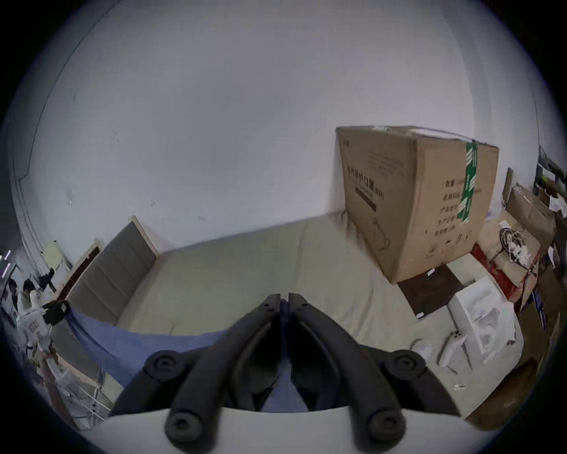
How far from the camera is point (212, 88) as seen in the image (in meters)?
0.625

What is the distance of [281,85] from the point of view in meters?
0.647

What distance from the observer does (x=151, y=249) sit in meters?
1.091

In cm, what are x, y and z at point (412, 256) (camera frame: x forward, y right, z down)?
(45.5, 43.8, 9.7)

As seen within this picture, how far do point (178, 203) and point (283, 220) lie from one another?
712mm

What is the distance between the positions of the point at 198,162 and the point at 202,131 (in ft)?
0.602

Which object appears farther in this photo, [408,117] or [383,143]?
[408,117]

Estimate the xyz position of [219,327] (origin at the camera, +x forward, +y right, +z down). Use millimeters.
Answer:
(540, -244, 384)

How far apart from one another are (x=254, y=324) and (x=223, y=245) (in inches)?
39.88

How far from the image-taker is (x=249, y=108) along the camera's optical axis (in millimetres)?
711

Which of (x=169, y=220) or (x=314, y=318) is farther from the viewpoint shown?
(x=169, y=220)

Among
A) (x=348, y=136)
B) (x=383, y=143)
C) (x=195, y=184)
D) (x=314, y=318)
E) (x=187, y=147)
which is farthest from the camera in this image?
(x=195, y=184)

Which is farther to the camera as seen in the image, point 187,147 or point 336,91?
point 187,147

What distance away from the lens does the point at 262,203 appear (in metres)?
1.005

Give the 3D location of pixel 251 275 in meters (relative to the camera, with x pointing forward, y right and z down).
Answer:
(0.747, -0.149, 0.220)

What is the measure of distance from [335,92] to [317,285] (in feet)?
3.097

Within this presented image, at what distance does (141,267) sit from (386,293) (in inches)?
58.83

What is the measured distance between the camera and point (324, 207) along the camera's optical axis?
103.1 cm

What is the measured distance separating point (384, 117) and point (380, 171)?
1.861 ft

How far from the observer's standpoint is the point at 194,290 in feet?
2.397

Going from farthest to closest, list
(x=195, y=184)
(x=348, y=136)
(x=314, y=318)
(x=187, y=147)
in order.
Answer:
(x=195, y=184)
(x=187, y=147)
(x=348, y=136)
(x=314, y=318)

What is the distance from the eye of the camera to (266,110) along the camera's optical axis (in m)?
0.723

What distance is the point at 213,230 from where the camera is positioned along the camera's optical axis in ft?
3.561
